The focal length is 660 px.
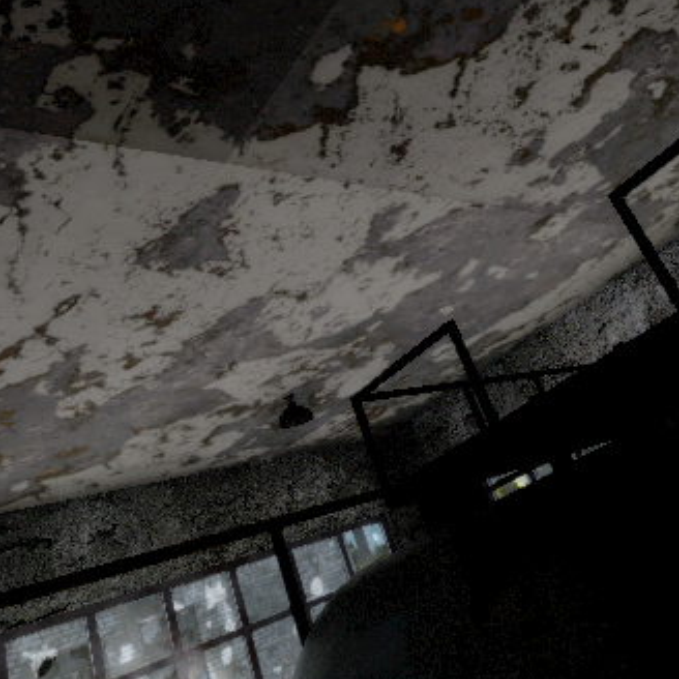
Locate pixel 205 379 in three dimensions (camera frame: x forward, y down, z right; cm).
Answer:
(980, 51, -182)

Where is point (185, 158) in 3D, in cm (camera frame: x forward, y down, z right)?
(538, -148, -121)

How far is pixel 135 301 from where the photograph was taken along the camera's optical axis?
7193 mm

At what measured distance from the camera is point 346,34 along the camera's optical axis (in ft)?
15.3

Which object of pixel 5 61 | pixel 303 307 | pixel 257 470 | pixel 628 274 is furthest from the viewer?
pixel 257 470

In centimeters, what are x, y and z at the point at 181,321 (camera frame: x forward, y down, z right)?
(795, -25, -177)

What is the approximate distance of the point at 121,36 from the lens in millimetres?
4168

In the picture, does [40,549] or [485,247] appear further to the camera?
[40,549]

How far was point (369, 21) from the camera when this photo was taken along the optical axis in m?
4.60

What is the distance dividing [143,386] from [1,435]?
1800 millimetres

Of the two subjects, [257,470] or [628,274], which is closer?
[628,274]

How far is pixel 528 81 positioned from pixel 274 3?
2.69 metres

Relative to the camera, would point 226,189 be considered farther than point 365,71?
Yes

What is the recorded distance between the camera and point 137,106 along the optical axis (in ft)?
15.6

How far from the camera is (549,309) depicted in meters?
12.4

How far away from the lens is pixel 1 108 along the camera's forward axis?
4437mm

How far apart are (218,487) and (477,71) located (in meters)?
10.9

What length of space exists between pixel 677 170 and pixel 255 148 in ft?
20.7

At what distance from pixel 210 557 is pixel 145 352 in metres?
6.52

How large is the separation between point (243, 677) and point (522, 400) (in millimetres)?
28896

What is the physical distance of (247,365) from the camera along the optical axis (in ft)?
32.3

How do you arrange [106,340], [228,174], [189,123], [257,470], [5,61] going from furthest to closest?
[257,470] > [106,340] > [228,174] > [189,123] > [5,61]

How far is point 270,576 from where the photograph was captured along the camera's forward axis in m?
40.0
